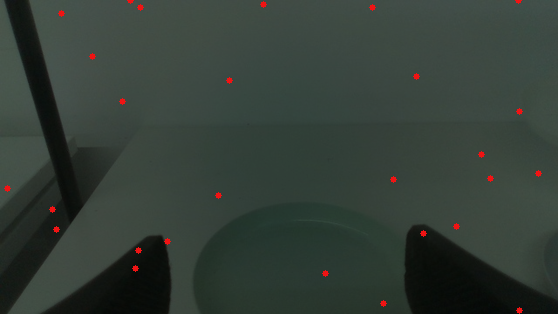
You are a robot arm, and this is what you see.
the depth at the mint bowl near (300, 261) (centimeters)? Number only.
35.9
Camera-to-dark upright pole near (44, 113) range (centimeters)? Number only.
39.0
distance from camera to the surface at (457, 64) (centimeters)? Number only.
60.4
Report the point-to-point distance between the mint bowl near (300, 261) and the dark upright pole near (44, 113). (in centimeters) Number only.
28.8
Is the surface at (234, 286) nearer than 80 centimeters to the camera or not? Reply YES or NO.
YES
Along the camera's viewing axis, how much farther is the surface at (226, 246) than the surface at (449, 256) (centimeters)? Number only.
27.6
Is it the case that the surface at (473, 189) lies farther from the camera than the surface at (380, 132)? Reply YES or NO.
NO
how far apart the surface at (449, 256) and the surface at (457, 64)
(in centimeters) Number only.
58.2
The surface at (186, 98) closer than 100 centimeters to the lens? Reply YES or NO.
YES
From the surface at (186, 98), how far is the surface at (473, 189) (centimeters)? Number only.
43.5
